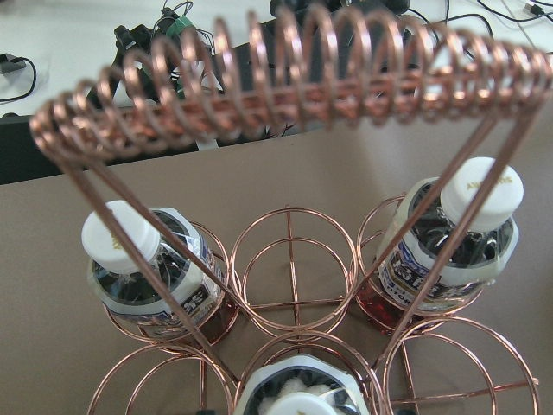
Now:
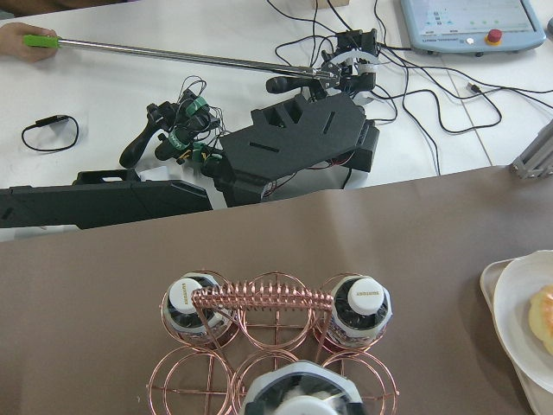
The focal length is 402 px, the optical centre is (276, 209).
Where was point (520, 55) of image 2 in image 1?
out of view
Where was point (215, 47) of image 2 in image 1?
out of view
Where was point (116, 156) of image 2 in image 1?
hidden
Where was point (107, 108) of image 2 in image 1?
[74, 51]
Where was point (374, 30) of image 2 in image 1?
out of view
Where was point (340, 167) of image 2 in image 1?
hidden
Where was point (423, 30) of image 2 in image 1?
out of view
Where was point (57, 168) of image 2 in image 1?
hidden
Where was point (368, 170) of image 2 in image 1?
hidden
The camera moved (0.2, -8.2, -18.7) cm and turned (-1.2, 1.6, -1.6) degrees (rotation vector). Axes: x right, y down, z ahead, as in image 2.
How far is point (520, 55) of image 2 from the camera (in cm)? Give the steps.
Same point in image 1: out of view, so can't triangulate
Depth ≈ 92.6 cm
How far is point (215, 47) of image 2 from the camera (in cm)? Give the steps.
Same point in image 1: out of view, so can't triangulate
Depth ≈ 94.1 cm
